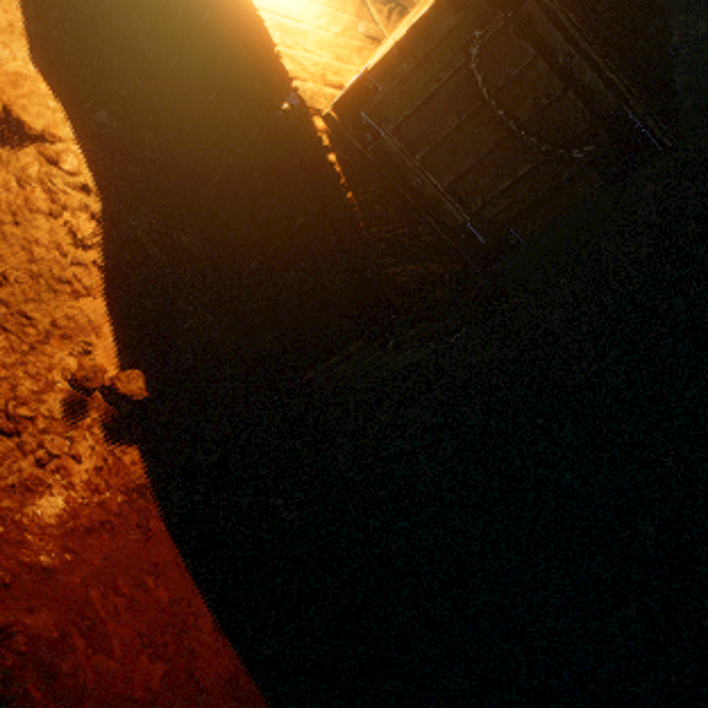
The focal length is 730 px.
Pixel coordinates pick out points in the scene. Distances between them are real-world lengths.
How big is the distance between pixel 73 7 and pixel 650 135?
2.84 metres

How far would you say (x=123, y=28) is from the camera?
4.00m

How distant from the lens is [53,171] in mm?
3100

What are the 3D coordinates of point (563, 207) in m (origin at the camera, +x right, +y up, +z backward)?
(0.79, 0.56, -3.13)

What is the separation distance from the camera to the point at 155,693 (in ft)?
7.73

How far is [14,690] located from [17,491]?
2.32 ft

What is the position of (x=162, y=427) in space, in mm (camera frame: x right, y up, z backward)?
(-851, -329, -3071)

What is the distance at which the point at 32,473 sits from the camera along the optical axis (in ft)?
8.35

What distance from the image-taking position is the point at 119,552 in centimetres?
264

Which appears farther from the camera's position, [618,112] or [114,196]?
[114,196]

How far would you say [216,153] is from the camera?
11.5 ft

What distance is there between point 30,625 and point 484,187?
243 cm

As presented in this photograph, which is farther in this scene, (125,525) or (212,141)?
(212,141)

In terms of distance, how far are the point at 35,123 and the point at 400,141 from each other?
157 centimetres

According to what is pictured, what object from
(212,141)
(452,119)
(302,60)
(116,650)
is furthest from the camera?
(212,141)

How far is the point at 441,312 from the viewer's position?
310cm

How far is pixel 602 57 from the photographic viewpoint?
278cm

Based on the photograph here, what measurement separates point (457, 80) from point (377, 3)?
5.00 ft

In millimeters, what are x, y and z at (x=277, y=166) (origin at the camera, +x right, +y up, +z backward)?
(-362, 818, -3270)

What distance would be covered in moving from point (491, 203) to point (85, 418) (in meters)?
1.90

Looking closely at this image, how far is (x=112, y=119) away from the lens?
134 inches

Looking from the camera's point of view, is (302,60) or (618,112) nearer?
(618,112)

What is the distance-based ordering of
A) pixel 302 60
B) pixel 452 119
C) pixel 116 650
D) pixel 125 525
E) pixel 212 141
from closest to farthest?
1. pixel 116 650
2. pixel 125 525
3. pixel 452 119
4. pixel 302 60
5. pixel 212 141
